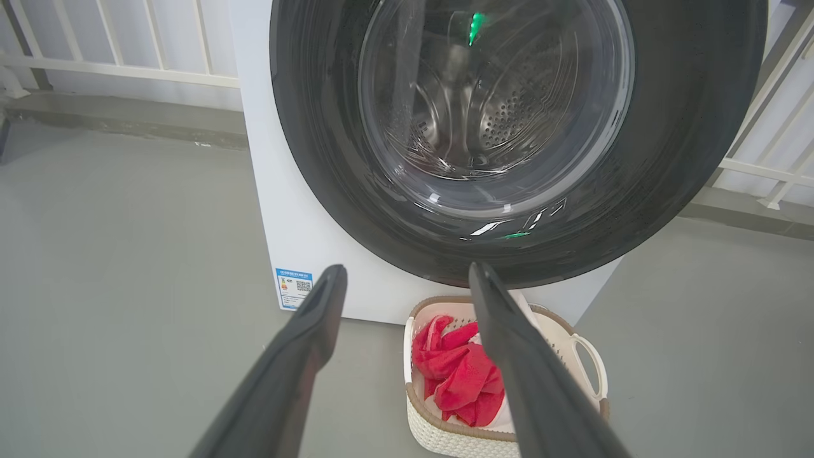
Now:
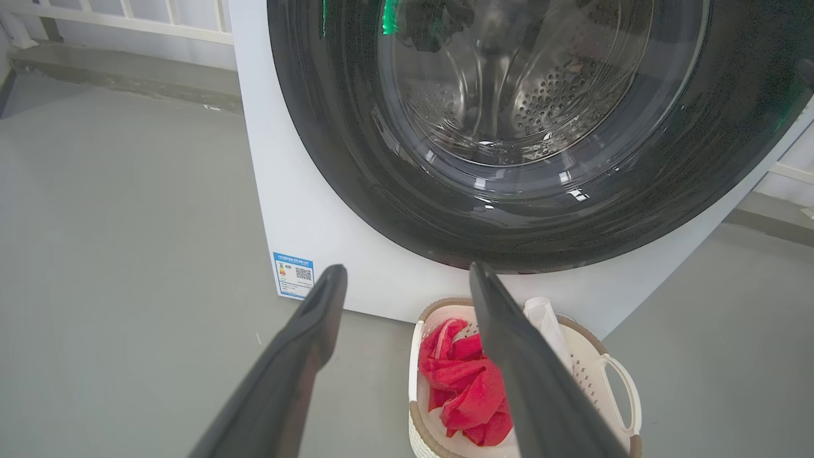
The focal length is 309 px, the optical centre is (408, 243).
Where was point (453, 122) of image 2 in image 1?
[427, 146]
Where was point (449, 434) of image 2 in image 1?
[444, 417]
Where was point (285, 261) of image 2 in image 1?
[287, 276]
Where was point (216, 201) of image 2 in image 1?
[214, 230]
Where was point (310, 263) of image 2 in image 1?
[310, 276]
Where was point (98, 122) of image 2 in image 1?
[93, 163]
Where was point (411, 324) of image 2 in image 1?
[401, 326]
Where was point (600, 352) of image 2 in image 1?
[570, 333]
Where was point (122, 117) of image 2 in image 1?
[116, 158]
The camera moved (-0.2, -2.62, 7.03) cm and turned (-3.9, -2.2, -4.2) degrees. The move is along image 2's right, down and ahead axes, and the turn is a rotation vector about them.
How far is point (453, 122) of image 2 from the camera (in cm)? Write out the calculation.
Same point in image 1: (427, 146)
Lens distortion: small
With the camera's turn undone = (427, 146) rotated by (3.9, 2.2, 4.2) degrees = (448, 124)
Parallax in x = 448 - 453 = -5 px, too small to triangulate
Depth ≈ 38.2 cm
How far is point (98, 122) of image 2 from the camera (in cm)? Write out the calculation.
Same point in image 1: (93, 163)
Lens distortion: too large to triangulate
Depth ≈ 102.4 cm
